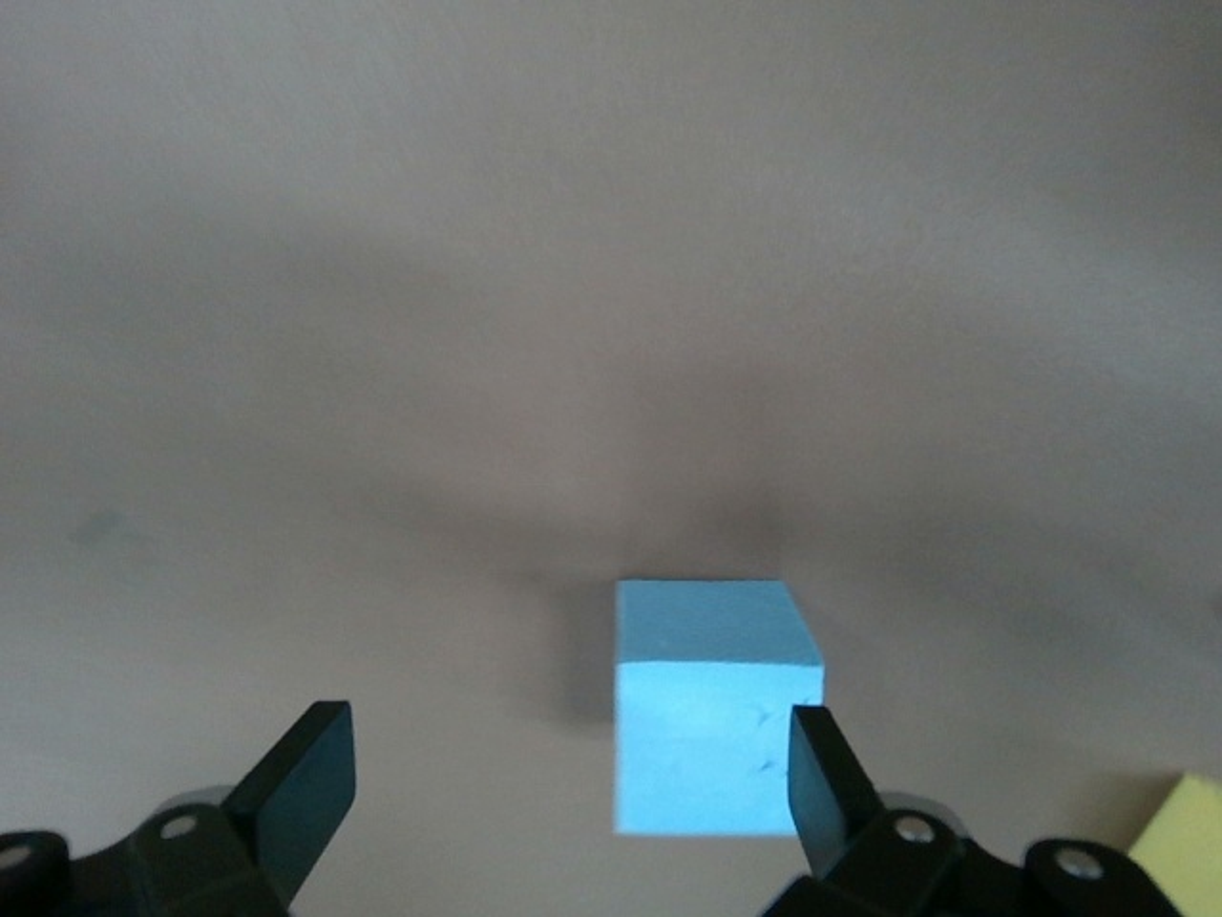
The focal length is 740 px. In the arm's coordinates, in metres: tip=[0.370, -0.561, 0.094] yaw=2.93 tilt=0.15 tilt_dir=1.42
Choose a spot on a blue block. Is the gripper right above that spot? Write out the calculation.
Blue block: pixel (715, 658)
Spot straight below the gripper: (584, 573)
Offset right in the image ≈ 0.038 m
Offset up in the image ≈ 0.000 m
Image right, in the arm's axes = (cos(yaw), sin(yaw)) = (cos(2.93), sin(2.93)) = (-0.978, 0.210)
Image up, in the arm's axes = (-sin(yaw), cos(yaw)) = (-0.210, -0.978)
Move = offset right * image right + offset up * image up = 0.038 * (-0.978, 0.210) + 0.000 * (-0.210, -0.978) = (-0.037, 0.008) m
Target = tip + move = (0.370, -0.561) + (-0.037, 0.008) = (0.333, -0.553) m
Distance to move = sqrt((-0.037)^2 + 0.008^2) = 0.038 m
Lined up (within 0.02 m)? 0.038 >= 0.02, so no
